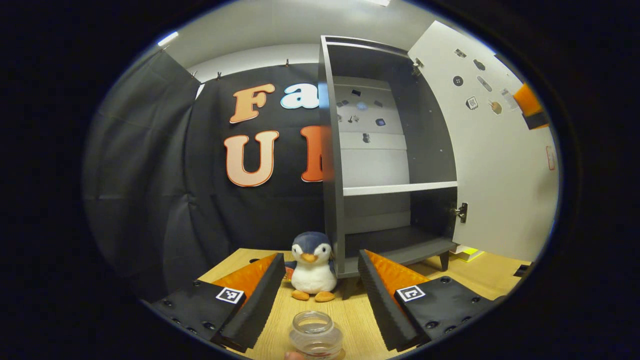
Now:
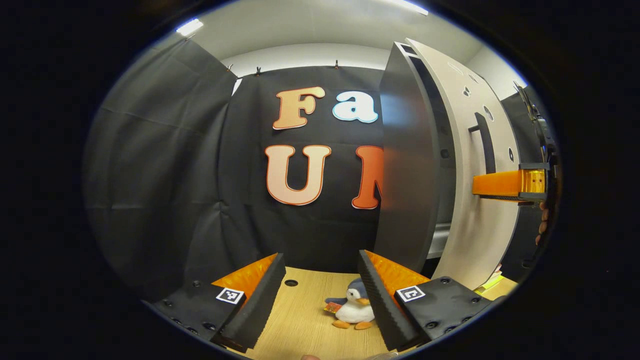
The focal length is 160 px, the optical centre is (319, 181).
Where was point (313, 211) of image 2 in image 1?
[268, 190]
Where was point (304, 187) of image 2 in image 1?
[258, 169]
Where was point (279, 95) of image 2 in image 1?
[235, 94]
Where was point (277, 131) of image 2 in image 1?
[233, 125]
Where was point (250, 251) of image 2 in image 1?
[221, 240]
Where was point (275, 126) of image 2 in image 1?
[231, 120]
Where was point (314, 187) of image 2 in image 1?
[266, 167]
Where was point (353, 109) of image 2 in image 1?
[298, 98]
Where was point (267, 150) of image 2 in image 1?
[225, 141]
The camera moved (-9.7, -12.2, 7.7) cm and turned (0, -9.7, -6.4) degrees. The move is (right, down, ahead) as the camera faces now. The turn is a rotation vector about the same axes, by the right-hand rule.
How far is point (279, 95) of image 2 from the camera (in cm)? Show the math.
Same point in image 1: (235, 94)
Lens distortion: too large to triangulate
Estimated depth: about 75.7 cm
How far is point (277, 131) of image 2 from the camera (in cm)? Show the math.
Same point in image 1: (233, 125)
Lens distortion: too large to triangulate
Estimated depth: about 74.7 cm
